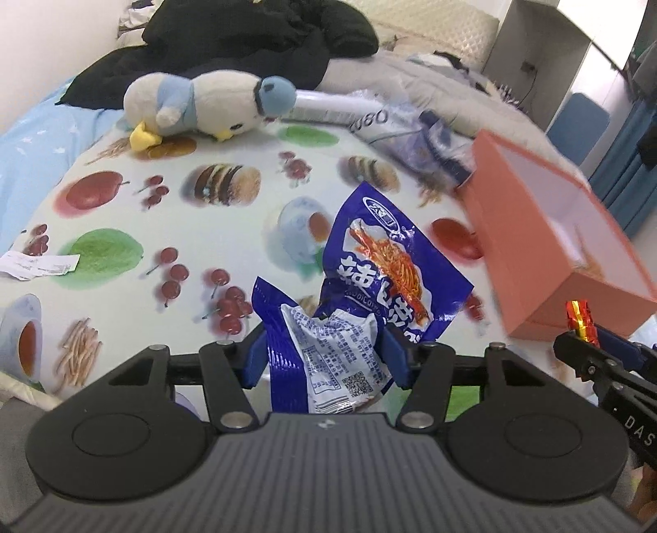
Input: Looking at this photo, is the surface at (79,318) or the surface at (109,57) farther from where the picture was taken?
Output: surface at (109,57)
Input: How far does the surface at (287,149) sit from the surface at (208,279), in mm? Digits only.
Output: 267
Input: Depth-wise, which is further back, the surface at (208,279) or the surface at (287,149)?
Output: surface at (287,149)
